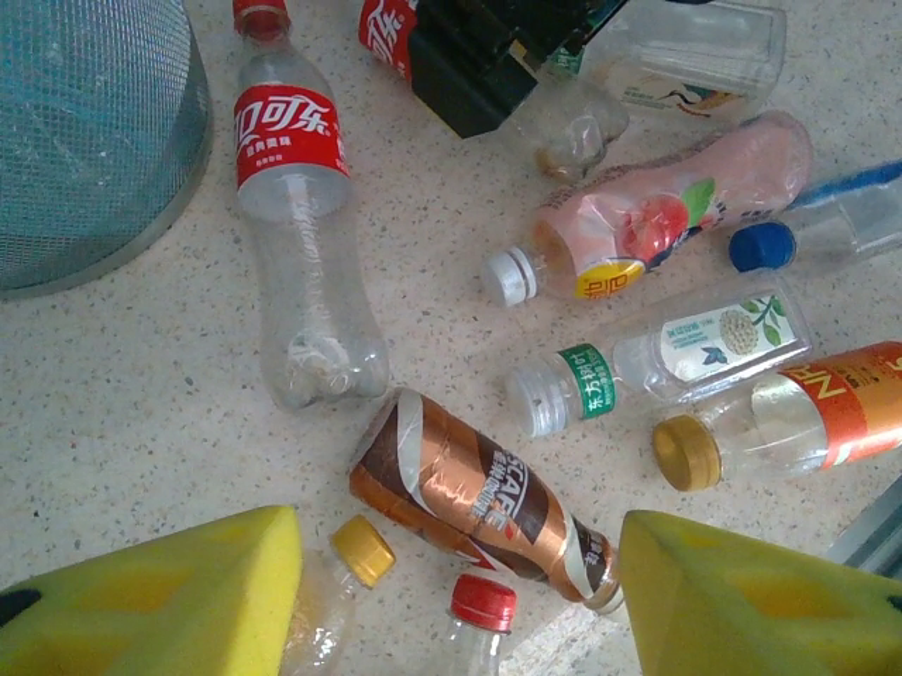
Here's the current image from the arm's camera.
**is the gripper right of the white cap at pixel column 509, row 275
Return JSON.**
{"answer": false}

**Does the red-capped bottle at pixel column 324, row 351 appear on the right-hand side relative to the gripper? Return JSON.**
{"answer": false}

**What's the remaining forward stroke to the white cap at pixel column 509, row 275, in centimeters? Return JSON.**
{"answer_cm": 19.9}

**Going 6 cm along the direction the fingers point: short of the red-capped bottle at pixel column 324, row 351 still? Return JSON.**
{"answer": true}

